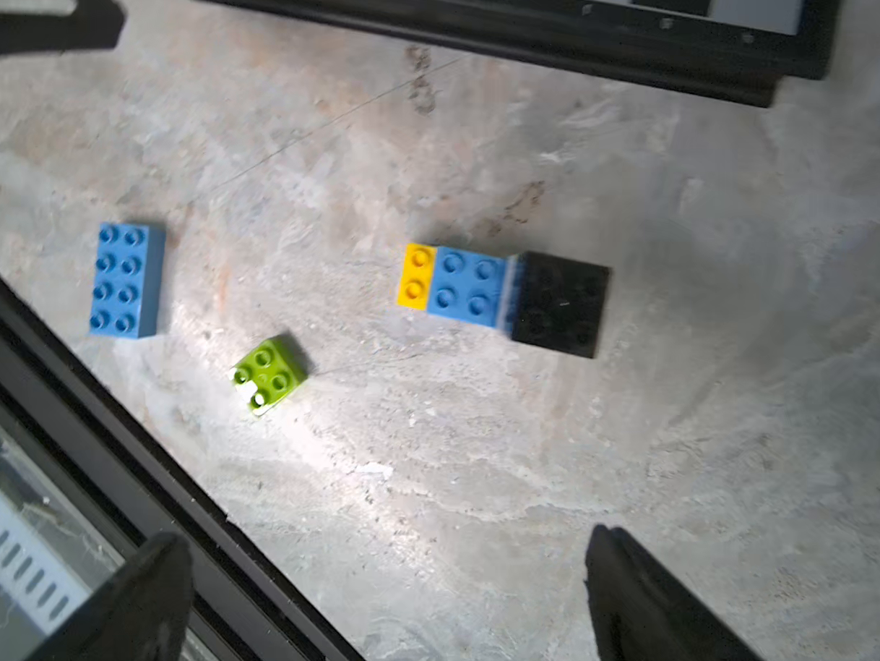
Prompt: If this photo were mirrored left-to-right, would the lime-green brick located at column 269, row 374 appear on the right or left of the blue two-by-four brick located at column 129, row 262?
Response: Left.

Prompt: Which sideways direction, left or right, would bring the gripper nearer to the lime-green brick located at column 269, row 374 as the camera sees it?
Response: Left.

